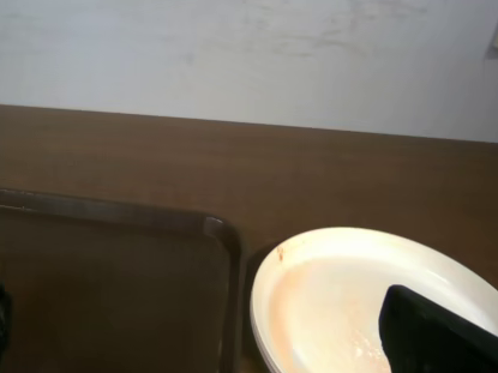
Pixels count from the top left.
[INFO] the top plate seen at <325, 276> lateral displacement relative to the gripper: Right: 11cm
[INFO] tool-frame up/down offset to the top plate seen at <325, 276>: Down: 16cm
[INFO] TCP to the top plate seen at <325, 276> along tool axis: 19cm
